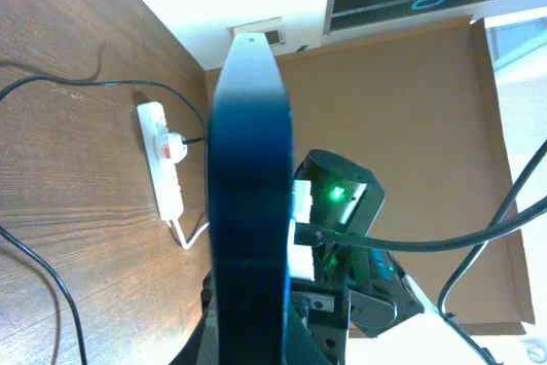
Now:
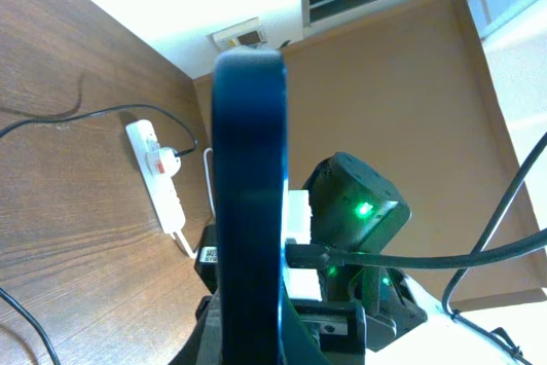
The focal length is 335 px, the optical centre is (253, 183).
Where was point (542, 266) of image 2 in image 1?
[523, 298]
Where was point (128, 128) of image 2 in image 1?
[139, 107]
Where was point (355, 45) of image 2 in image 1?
[370, 60]
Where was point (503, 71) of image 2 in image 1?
[506, 106]
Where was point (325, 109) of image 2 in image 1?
[333, 118]
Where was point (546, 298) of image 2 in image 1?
[524, 332]
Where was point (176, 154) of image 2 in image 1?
[183, 141]
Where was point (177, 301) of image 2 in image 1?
[165, 290]
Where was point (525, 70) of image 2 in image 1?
[527, 108]
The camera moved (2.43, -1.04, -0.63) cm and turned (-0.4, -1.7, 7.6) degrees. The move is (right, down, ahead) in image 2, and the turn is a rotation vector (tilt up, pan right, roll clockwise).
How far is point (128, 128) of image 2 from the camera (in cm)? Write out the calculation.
Same point in image 1: (139, 107)
Lens distortion: small
Corrected for the turn = (139, 107) rotated by (0.4, 1.7, -7.6) degrees = (141, 120)
Parallax in x = 141 - 128 = 13 px
Pixels from centre = 141 - 253 = -112 px
Depth = (focal length × move right - pixels from centre × move ahead) / parallax = (335 × 2.43 - (-112) × (-0.63)) / 13 = (814.05 - 70.56) / 13 = 743.49 / 13 = 57.2 cm
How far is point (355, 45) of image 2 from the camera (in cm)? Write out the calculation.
Same point in image 1: (370, 60)
Lens distortion: small
Corrected for the turn = (370, 60) rotated by (0.4, 1.7, -7.6) degrees = (364, 41)
Parallax in x = 364 - 355 = 9 px, too small to triangulate
Estimated depth ≈ 94.5 cm
